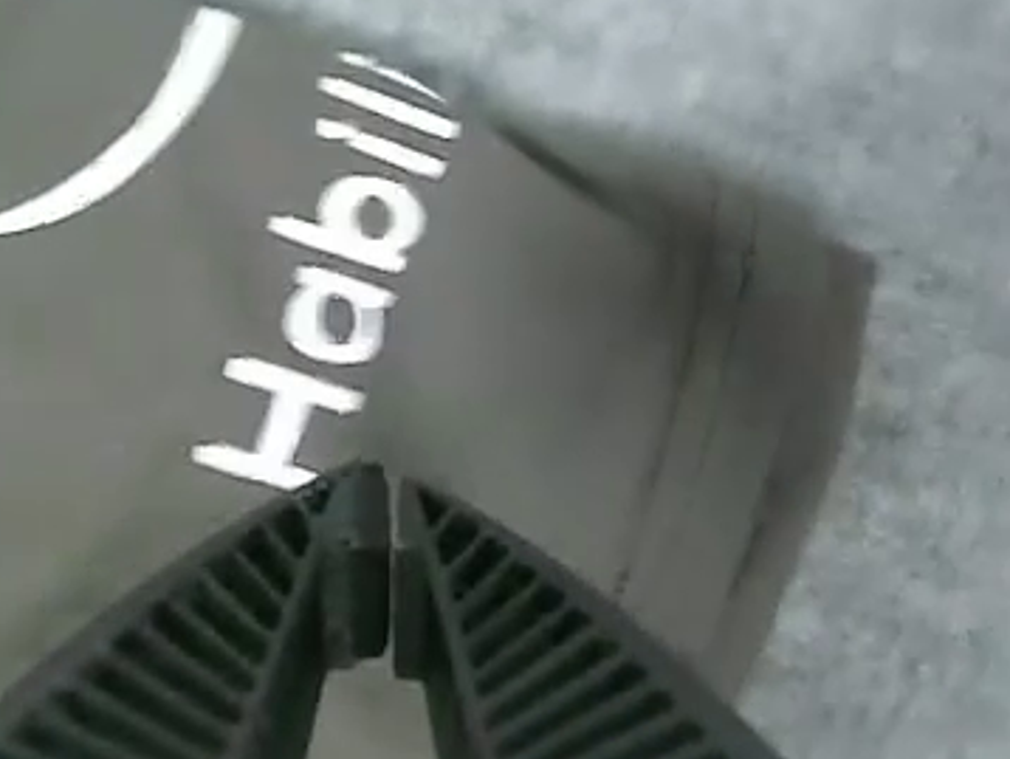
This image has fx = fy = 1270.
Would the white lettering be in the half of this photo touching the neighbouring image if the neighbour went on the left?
yes

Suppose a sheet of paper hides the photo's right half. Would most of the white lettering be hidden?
no

